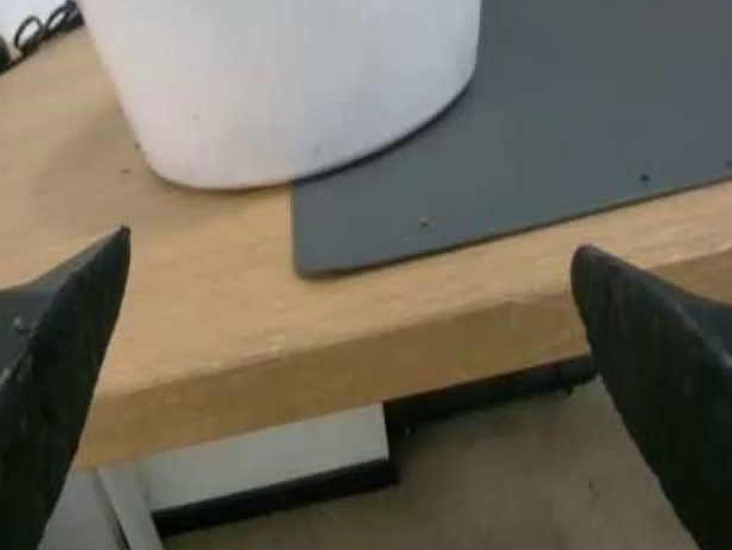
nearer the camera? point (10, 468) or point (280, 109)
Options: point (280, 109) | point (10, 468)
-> point (10, 468)
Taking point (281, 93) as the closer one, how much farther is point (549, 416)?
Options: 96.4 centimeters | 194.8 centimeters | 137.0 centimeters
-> 96.4 centimeters
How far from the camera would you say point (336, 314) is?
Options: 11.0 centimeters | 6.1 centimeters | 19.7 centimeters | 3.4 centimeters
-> 19.7 centimeters
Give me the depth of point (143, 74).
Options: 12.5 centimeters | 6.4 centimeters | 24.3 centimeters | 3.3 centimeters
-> 24.3 centimeters
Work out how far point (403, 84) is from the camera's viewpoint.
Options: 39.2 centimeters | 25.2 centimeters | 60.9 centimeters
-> 25.2 centimeters
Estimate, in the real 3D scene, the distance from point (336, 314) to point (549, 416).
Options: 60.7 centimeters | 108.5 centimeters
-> 108.5 centimeters
